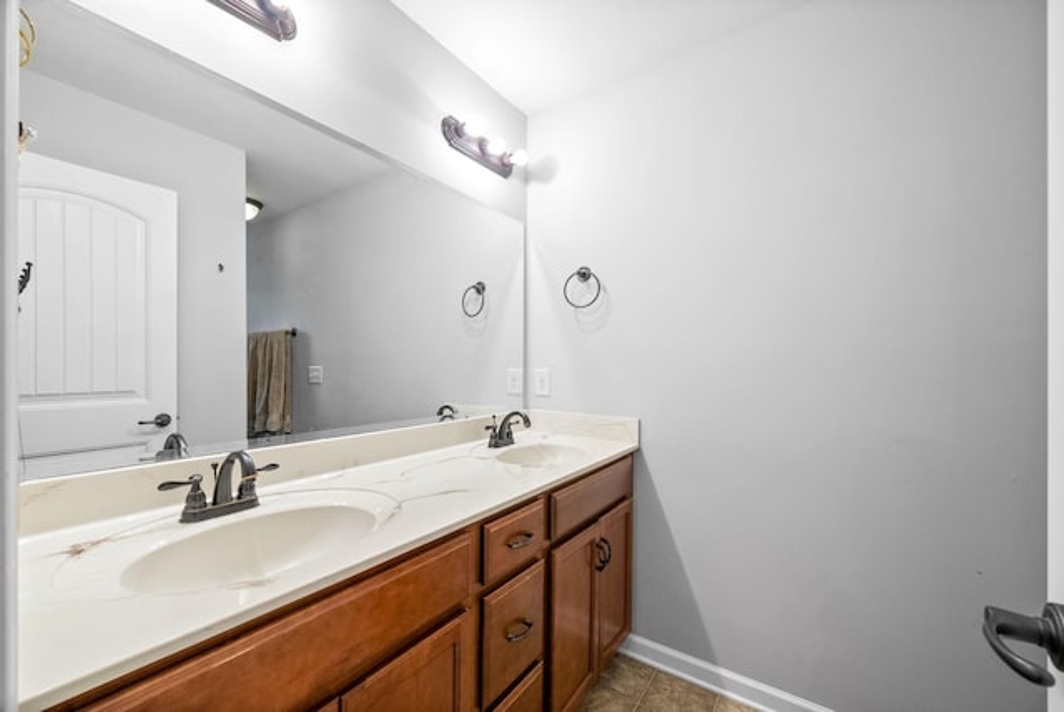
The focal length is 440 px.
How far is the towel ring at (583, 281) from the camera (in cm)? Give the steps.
Endpoints: (583, 266), (583, 309)
Physical size ≈ 18.6 cm
Size in pixels = 309 - 266 = 43 px
Distance = focal length * physical size / size in pixels = 440 * 18.6 / 43 = 190.3 cm
